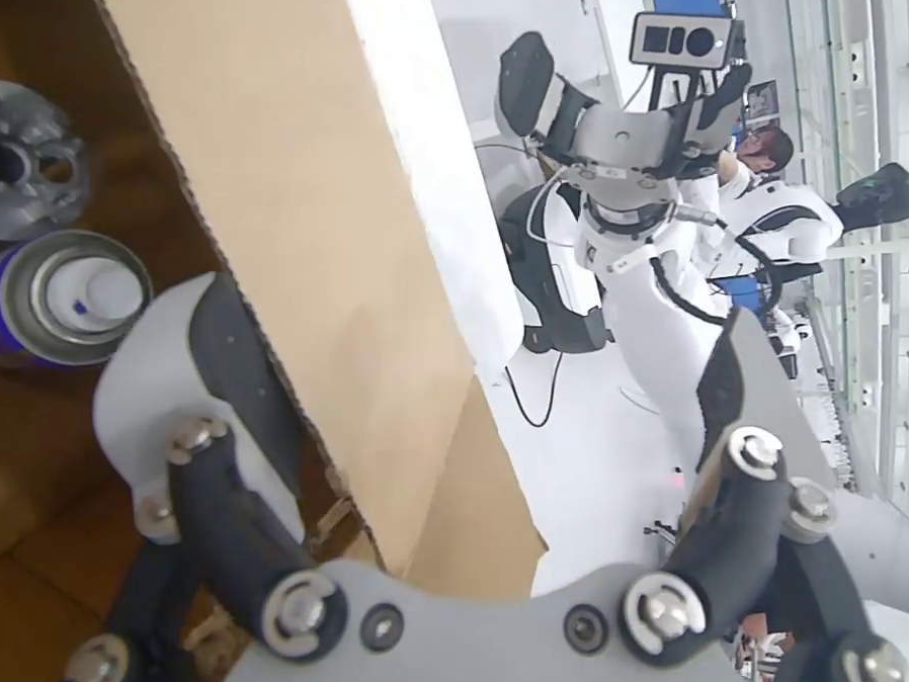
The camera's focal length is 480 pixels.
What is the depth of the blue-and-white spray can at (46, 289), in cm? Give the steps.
Physical size ≈ 4.0 cm
Endpoints: (46, 235), (46, 367)
Apparent size = 367 - 235 = 132 px
Depth = focal length · physical size / apparent size = 480 · 4.0 / 132 = 14.5 cm
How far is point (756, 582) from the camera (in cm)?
6.3
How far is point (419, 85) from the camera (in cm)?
51.5
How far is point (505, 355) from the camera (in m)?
0.648
